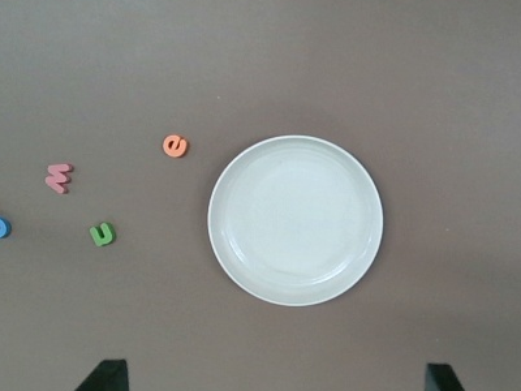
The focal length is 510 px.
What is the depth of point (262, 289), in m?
0.599
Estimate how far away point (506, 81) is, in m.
0.570
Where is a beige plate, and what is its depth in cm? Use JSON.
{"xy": [296, 219], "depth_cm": 59.2}
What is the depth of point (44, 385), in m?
0.637
